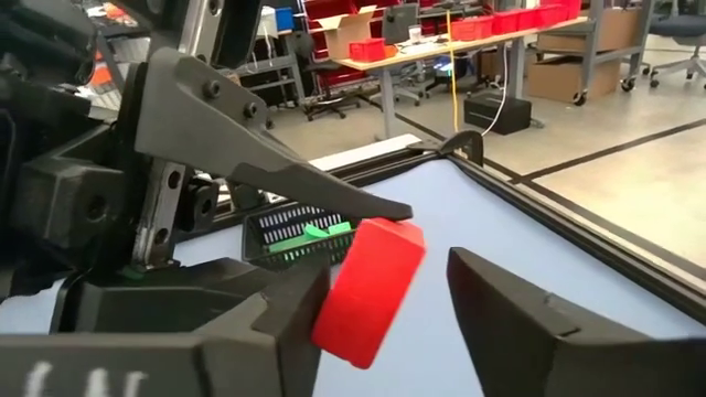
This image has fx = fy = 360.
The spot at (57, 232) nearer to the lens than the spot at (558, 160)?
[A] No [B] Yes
[B] Yes
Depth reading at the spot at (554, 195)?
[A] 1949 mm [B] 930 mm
[A] 1949 mm
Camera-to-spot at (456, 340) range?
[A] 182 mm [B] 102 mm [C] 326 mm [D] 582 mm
[C] 326 mm
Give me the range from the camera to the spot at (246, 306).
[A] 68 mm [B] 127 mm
[A] 68 mm
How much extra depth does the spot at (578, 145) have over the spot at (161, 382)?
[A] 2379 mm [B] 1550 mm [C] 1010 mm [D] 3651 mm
[A] 2379 mm
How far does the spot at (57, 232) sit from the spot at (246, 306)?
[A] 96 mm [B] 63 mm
[B] 63 mm
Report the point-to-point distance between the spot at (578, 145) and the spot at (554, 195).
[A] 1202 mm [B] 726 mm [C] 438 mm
[B] 726 mm
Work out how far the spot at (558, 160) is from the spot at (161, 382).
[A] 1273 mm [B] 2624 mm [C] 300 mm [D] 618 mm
[B] 2624 mm
